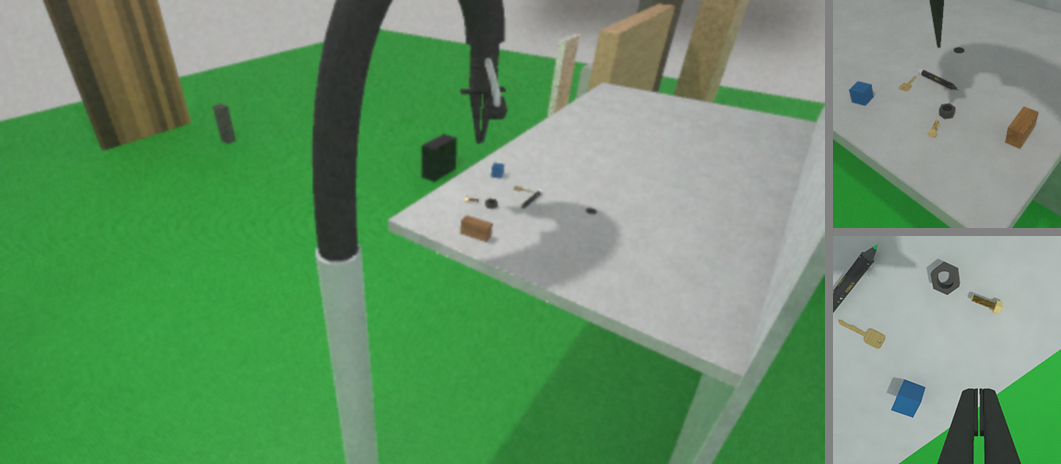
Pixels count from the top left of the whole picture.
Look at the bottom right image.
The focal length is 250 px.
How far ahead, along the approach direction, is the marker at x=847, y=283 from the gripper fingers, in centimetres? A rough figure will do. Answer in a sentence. Looking down the gripper's axis, the fingertips are behind the marker at x=847, y=283 by 14 centimetres.
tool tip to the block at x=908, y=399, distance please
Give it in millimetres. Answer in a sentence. Measured at the fingertips, my distance to the block at x=908, y=399 is 192 millimetres.
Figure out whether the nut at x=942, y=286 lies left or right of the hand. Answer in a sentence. To center on the nut at x=942, y=286, the arm must translate left.
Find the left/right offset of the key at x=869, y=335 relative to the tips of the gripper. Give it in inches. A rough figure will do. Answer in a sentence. With respect to the gripper tips, the lateral displacement of the key at x=869, y=335 is 5 inches left.
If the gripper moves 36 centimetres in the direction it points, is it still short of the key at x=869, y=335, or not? no
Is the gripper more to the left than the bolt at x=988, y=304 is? yes
